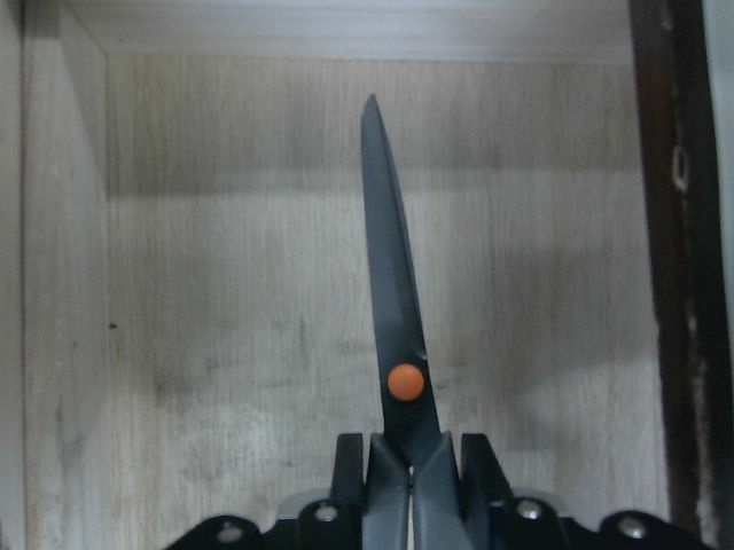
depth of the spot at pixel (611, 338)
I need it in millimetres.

204 millimetres

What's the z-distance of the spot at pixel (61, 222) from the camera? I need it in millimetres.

149 millimetres

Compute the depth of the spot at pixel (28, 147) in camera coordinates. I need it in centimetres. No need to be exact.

15 centimetres

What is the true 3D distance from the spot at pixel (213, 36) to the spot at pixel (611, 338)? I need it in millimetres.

182 millimetres

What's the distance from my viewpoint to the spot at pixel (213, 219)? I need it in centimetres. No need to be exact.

19 centimetres

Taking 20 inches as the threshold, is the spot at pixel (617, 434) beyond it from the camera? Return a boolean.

false

